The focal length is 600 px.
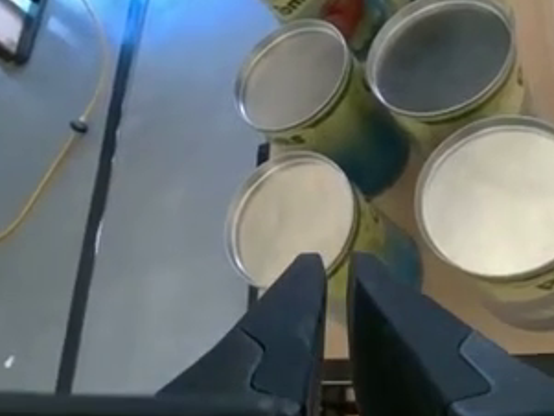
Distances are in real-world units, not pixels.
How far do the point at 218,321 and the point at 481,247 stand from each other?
1411mm

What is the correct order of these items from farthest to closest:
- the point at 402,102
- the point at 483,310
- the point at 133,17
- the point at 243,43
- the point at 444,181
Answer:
the point at 133,17, the point at 243,43, the point at 483,310, the point at 402,102, the point at 444,181

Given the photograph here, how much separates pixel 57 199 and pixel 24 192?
0.216m

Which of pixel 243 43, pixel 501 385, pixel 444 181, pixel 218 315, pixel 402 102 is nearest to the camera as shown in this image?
pixel 501 385

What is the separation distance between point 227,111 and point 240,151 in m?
0.173

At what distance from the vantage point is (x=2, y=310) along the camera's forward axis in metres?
2.061

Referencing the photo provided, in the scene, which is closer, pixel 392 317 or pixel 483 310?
pixel 392 317

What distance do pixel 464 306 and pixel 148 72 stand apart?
2.026 meters

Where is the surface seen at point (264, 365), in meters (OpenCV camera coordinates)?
(-0.001, 0.017, 0.066)

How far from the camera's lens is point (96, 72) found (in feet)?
7.697

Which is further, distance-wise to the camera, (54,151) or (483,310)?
(54,151)

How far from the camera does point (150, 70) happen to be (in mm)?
2174

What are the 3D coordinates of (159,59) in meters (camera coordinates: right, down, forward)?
(-0.437, -0.550, 2.179)

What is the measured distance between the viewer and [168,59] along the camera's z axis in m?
2.148

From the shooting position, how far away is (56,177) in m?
2.207

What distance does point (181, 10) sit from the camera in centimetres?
222.6

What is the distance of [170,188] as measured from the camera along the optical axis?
1.879 meters

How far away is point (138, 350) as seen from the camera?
5.558 ft

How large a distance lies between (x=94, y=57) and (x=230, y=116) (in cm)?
85.9

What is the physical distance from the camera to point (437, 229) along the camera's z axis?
244 millimetres

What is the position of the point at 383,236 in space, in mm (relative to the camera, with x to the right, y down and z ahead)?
(52, 14, 292)

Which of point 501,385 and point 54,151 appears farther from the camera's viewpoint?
point 54,151

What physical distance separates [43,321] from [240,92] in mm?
1819
